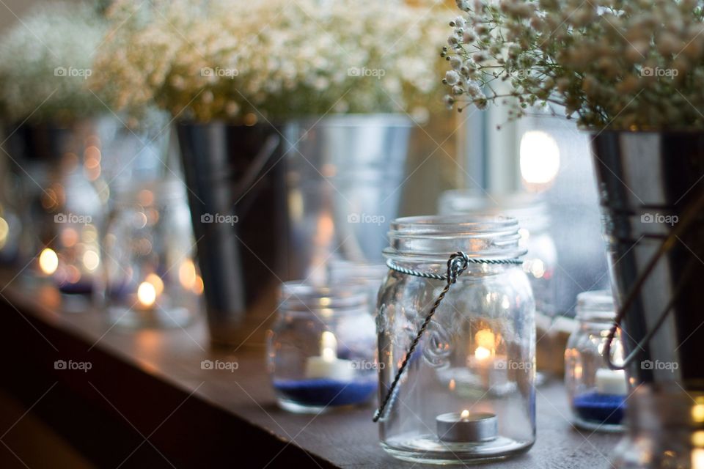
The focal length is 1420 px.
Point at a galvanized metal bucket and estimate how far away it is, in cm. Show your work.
Location: (343, 187)
Endpoints: (312, 280), (367, 116)
Apparent size = √((367 − 312)² + (280 − 116)²) = 173 px
Physical size ≈ 13.8 cm
Depth = focal length × physical size ÷ apparent size = 1420 × 13.8 ÷ 173 = 113.3 cm
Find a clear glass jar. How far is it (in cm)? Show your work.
Location: (150, 259)
Endpoints: (150, 326), (152, 184)
Apparent size = √((152 − 150)² + (326 − 184)²) = 142 px
Physical size ≈ 13.7 cm
Depth = focal length × physical size ÷ apparent size = 1420 × 13.7 ÷ 142 = 137.0 cm
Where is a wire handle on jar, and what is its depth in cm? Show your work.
Location: (449, 278)
Endpoints: (373, 420), (466, 254)
Apparent size = √((466 − 373)² + (420 − 254)²) = 190 px
Physical size ≈ 11.3 cm
Depth = focal length × physical size ÷ apparent size = 1420 × 11.3 ÷ 190 = 84.5 cm
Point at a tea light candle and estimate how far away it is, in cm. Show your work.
Location: (466, 426)
Endpoints: (437, 426), (498, 426)
Apparent size = 498 − 437 = 61 px
Physical size ≈ 3.6 cm
Depth = focal length × physical size ÷ apparent size = 1420 × 3.6 ÷ 61 = 83.8 cm
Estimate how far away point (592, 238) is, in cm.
102.3
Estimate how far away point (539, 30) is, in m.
0.77
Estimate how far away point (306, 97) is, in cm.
115.9
